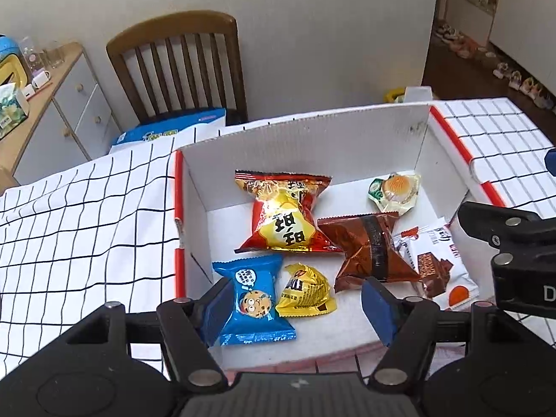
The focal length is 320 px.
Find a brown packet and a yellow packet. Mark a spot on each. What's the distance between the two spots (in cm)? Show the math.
Brown packet: pixel (370, 248), depth ≈ 27.0 cm
Yellow packet: pixel (304, 290), depth ≈ 27.4 cm
Difference in the image plane ≈ 6.8 cm
Depth difference = 27.4 − 27.0 = 0.4 cm
Straight-line distance = √(difference in the image plane² + depth difference²) = √(6.8² + 0.4²) = 6.8 cm
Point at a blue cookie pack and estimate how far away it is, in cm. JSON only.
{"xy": [251, 299], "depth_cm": 27.5}
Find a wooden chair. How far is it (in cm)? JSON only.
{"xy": [179, 62], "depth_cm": 93.3}
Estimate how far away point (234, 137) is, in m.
0.301
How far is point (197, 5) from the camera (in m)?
0.810
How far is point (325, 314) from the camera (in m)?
0.296
